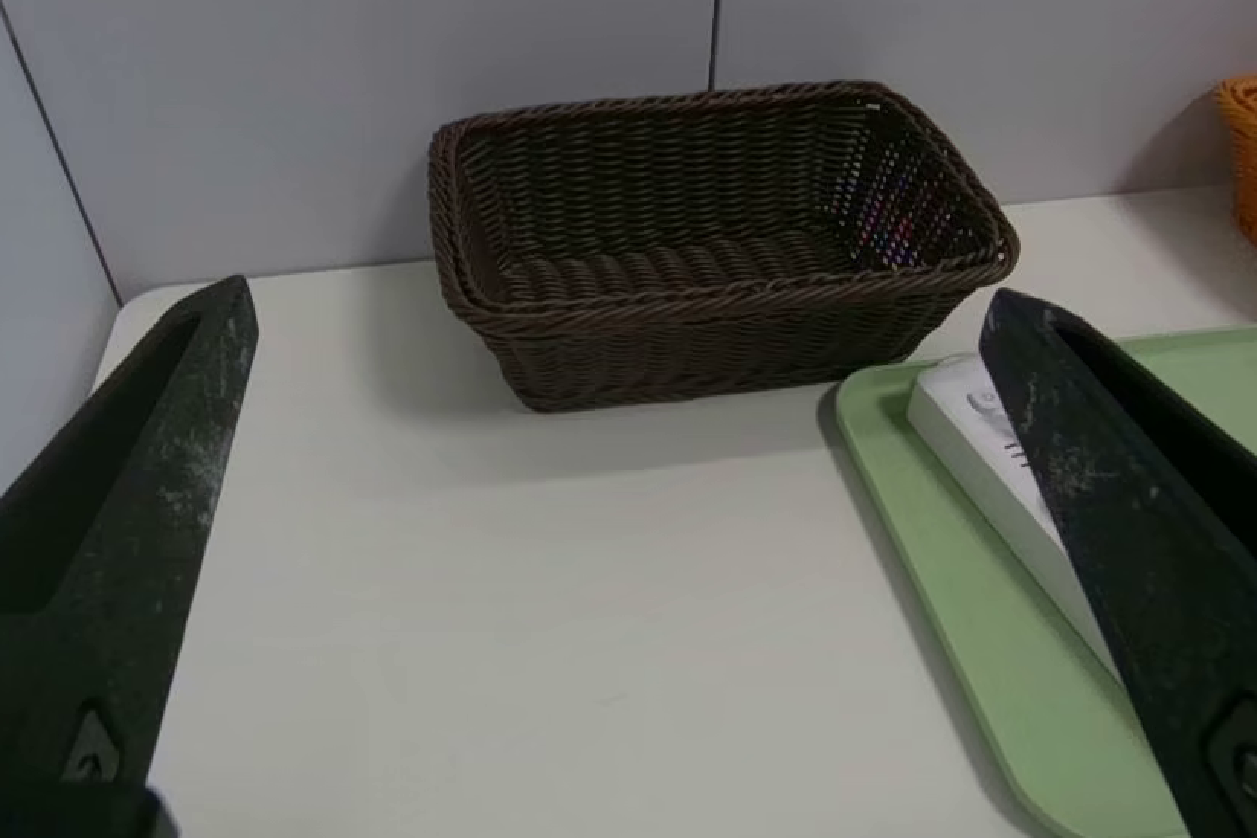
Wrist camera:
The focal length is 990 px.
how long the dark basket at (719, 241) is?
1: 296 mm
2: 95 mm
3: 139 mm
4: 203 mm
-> 1
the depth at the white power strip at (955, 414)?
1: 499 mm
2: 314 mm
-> 1
